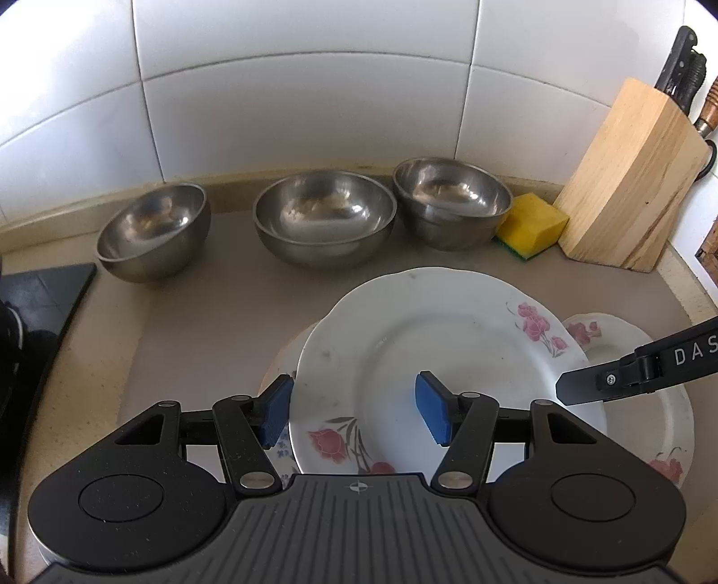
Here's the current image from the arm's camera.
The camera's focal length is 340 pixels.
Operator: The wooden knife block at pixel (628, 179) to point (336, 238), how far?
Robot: 29.4 cm
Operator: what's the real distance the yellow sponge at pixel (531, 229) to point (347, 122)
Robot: 20.8 cm
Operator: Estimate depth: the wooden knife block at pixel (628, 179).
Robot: 23.0 cm
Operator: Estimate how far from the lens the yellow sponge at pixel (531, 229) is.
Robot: 28.1 cm
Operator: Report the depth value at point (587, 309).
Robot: 26.3 cm
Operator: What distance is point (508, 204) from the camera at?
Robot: 26.9 cm
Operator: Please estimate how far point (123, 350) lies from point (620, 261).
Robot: 51.5 cm
